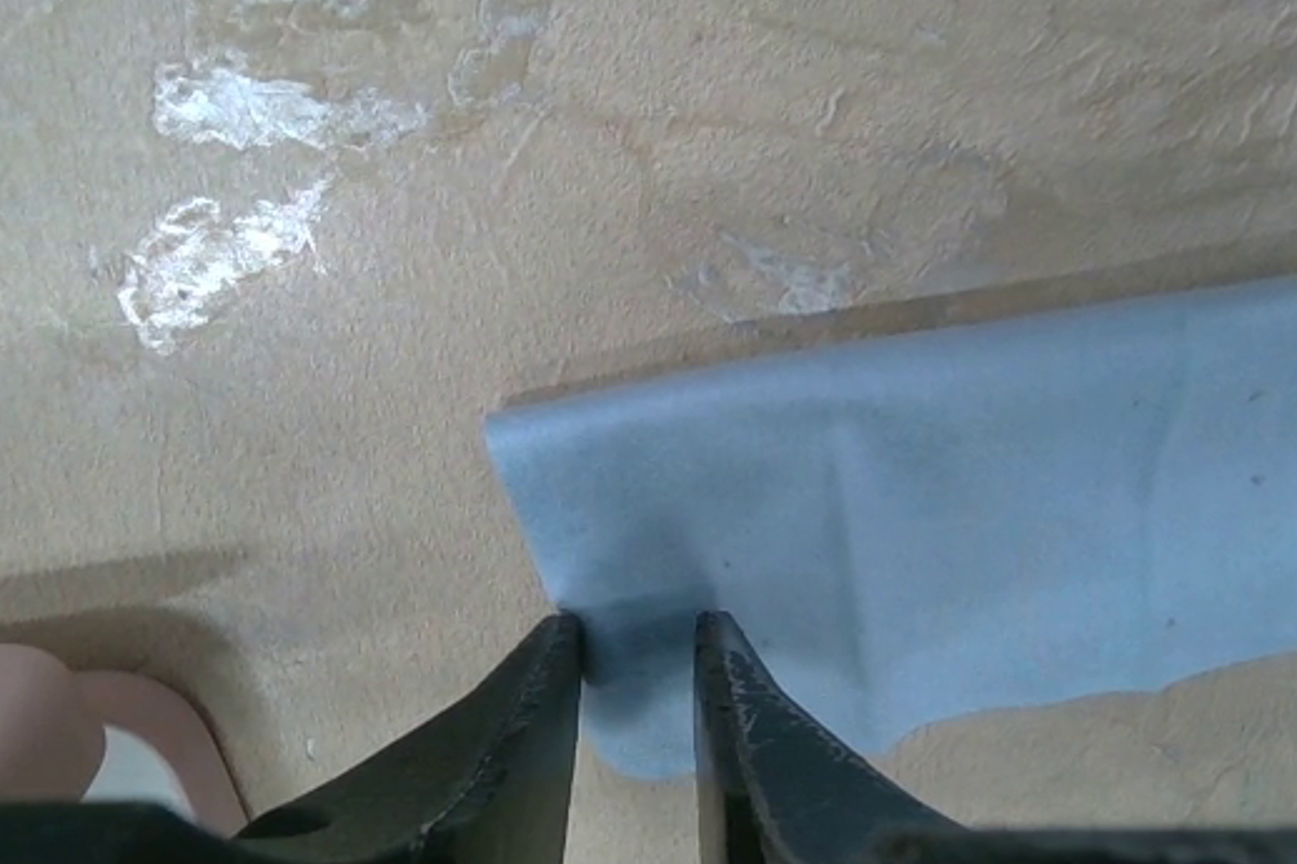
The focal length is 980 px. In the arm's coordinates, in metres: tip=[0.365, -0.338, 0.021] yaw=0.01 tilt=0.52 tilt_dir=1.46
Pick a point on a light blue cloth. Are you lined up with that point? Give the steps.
Light blue cloth: at (1148, 492)
Going straight down, the gripper lands at: (637, 626)
Gap right in the picture ≈ 0.078 m
Gap up in the picture ≈ 0.020 m
Picture right, in the arm's axes = (cos(yaw), sin(yaw)) = (cos(0.01), sin(0.01)) = (1.000, 0.010)
Picture up, in the arm's axes = (-sin(yaw), cos(yaw)) = (-0.010, 1.000)
Move = gap right × picture right + gap up × picture up = 0.078 × (1.000, 0.010) + 0.020 × (-0.010, 1.000) = (0.078, 0.021) m
New position = tip + move = (0.365, -0.338) + (0.078, 0.021) = (0.443, -0.317) m
Length of the move = √(0.078² + 0.021²) = 0.081 m
Lined up (within 0.02 m)? 0.081 ≥ 0.02, so no
